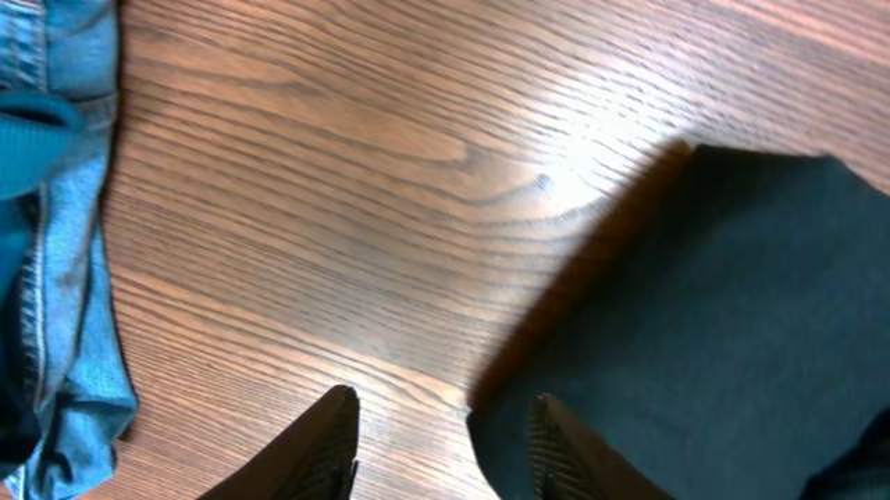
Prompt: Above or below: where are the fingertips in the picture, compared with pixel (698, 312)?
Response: below

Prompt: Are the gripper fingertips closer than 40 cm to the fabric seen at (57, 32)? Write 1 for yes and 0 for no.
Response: 1

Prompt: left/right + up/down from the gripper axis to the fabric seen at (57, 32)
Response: 15.1 cm to the left and 7.2 cm up

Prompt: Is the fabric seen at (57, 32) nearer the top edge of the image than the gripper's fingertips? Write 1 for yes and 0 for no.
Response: 1

